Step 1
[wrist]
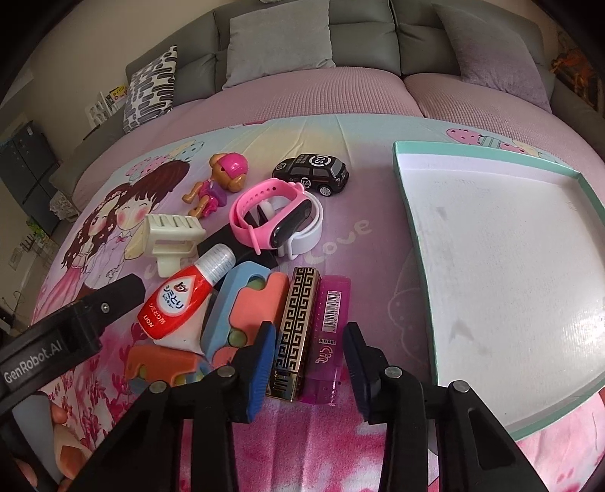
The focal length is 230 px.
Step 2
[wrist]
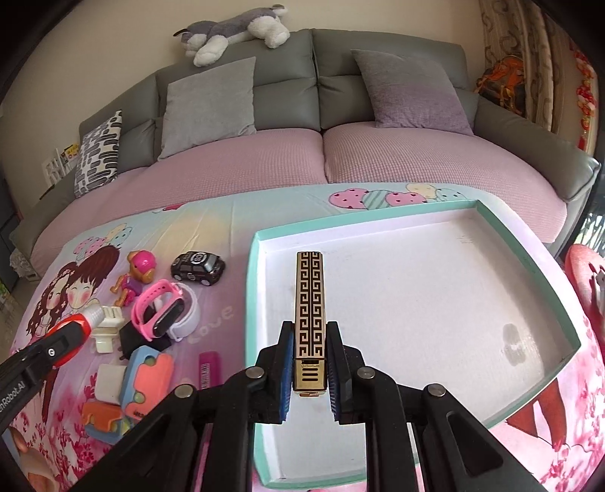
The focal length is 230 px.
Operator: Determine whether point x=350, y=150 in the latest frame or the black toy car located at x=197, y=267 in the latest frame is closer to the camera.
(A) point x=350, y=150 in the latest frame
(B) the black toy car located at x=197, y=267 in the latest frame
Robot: B
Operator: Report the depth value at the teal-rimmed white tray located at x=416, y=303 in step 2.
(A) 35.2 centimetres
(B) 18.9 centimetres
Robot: B
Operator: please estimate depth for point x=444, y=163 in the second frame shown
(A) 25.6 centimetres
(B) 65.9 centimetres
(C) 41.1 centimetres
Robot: C
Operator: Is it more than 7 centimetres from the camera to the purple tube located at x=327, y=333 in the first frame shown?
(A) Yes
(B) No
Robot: A
